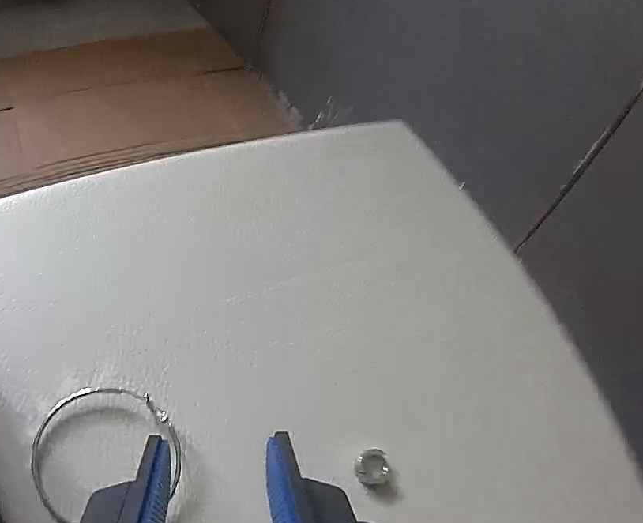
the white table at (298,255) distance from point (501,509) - 0.14m.
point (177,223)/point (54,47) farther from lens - Point (54,47).
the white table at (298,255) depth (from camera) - 0.22m.
